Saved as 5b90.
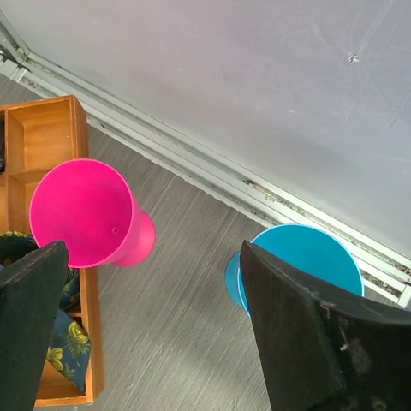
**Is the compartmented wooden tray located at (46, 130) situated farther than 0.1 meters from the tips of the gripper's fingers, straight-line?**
Yes.

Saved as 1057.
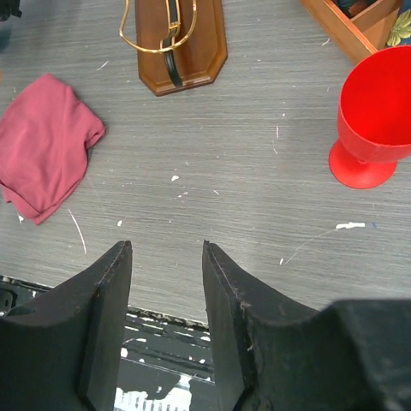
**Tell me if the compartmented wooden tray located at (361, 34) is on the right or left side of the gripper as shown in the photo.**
Right.

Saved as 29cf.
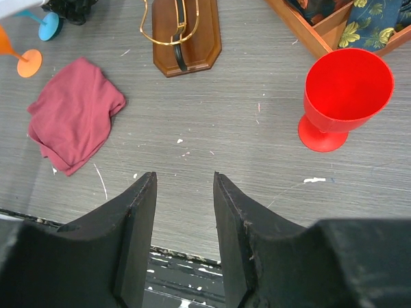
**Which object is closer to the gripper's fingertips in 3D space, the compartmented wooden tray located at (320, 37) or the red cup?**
The red cup.

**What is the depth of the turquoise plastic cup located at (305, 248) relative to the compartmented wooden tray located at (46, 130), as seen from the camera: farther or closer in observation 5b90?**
Closer.

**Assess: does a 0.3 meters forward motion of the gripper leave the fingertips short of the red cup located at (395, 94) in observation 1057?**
No.

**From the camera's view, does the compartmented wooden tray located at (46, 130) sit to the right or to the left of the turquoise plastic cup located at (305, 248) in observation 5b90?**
Left.

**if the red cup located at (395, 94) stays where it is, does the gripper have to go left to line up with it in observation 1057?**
No.

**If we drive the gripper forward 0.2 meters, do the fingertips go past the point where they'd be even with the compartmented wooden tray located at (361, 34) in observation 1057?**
No.

